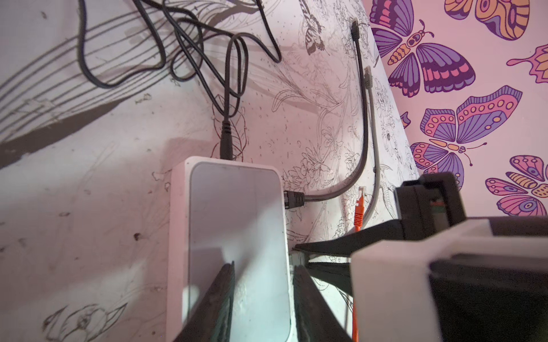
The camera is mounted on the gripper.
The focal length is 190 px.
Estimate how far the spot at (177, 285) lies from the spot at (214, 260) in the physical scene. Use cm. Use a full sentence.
The real-world distance between the spot at (214, 260) and the spot at (177, 285) is approximately 1.8 centimeters.

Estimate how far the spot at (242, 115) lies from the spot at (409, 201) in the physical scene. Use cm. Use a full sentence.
The real-world distance between the spot at (409, 201) and the spot at (242, 115) is approximately 12.5 centimeters.

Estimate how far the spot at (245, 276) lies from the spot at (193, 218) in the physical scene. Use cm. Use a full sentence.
The real-world distance between the spot at (193, 218) and the spot at (245, 276) is approximately 4.2 centimeters.

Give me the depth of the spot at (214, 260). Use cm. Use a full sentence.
The distance from the camera to the spot at (214, 260) is 9.4 centimeters.

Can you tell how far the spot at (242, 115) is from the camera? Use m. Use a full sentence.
The spot at (242, 115) sits 0.154 meters from the camera.

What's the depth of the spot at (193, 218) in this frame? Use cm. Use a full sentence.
The camera sees the spot at (193, 218) at a depth of 9.2 centimeters.

